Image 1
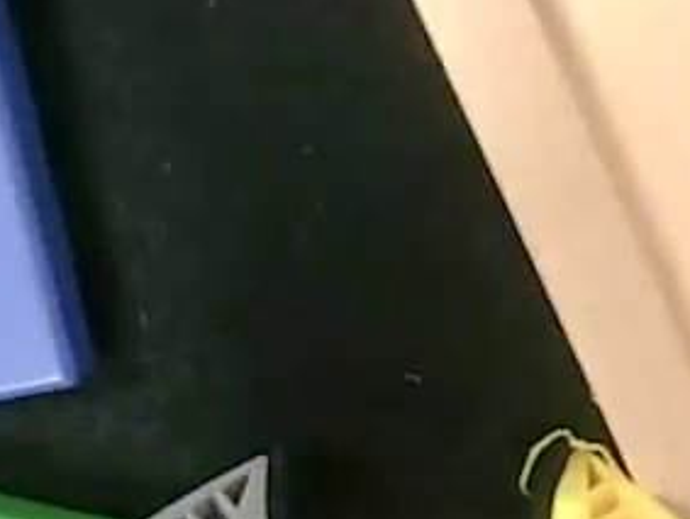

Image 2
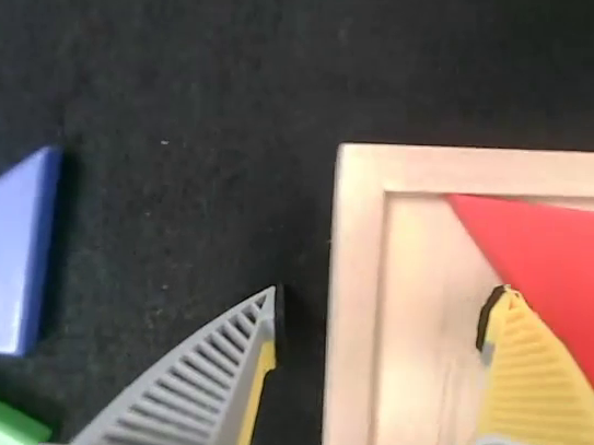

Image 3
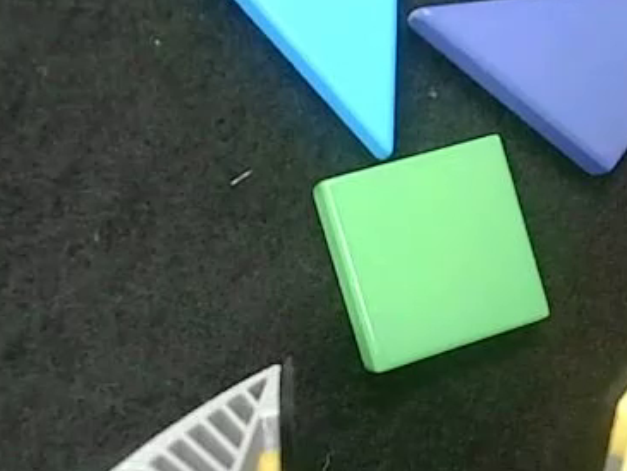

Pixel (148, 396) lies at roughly 13.9 centimeters from the camera.
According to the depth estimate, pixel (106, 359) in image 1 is 11.9 centimeters from the camera.
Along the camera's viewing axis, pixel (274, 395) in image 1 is 11.8 centimeters out.
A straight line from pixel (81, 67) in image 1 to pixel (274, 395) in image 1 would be 3.9 centimeters long.
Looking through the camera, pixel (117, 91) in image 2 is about 10.7 centimeters away.
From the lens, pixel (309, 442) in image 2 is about 12.6 centimeters away.
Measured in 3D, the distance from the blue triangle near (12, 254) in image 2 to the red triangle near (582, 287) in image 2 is 13.0 centimeters.
